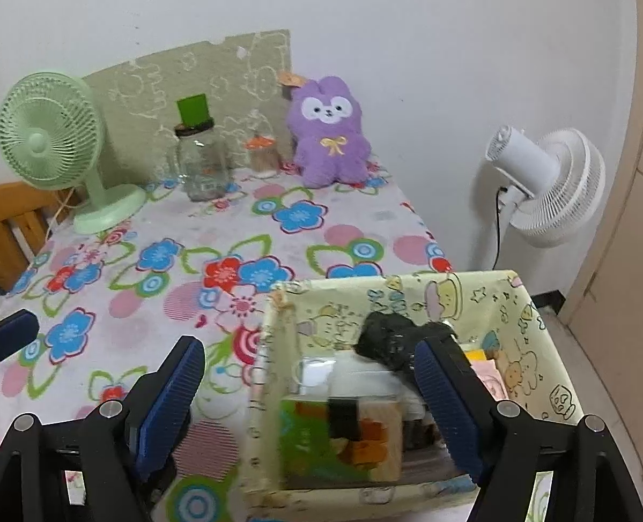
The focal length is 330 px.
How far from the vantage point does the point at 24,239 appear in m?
0.66

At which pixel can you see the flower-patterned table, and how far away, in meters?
(215, 263), 0.425 meters

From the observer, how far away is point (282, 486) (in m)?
0.16

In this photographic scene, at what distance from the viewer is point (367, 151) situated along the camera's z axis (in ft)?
1.89

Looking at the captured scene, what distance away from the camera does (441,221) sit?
0.85 meters

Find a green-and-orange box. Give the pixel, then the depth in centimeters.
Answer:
[344,440], 16.8 centimeters

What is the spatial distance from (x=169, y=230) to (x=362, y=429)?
0.45 meters

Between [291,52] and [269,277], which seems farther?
[291,52]

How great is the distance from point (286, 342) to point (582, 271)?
4.272 ft

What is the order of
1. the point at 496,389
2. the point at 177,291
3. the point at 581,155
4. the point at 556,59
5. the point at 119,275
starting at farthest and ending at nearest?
1. the point at 556,59
2. the point at 581,155
3. the point at 119,275
4. the point at 177,291
5. the point at 496,389

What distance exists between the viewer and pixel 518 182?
60.7 cm

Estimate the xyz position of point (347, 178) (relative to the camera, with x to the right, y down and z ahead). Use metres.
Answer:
(0.047, -0.145, 0.570)

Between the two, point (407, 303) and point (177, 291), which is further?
point (177, 291)

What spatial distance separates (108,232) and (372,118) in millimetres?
580

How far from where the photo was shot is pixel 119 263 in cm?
43.8

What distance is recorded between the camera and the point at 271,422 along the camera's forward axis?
0.17 m

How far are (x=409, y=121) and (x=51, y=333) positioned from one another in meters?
0.77

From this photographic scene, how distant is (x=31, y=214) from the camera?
1.994 feet

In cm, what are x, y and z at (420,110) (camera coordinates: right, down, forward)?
(22.2, -33.1, 65.4)
